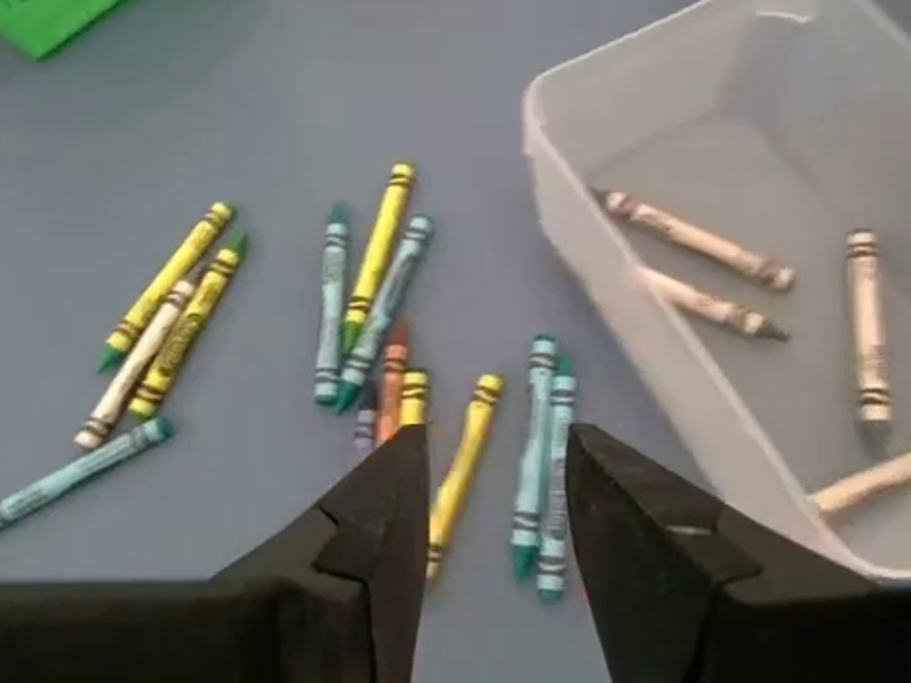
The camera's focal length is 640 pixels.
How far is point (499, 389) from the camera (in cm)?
24.8
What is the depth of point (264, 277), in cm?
27.7
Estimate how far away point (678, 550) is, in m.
0.067
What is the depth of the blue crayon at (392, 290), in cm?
27.3
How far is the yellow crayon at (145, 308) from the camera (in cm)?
27.3
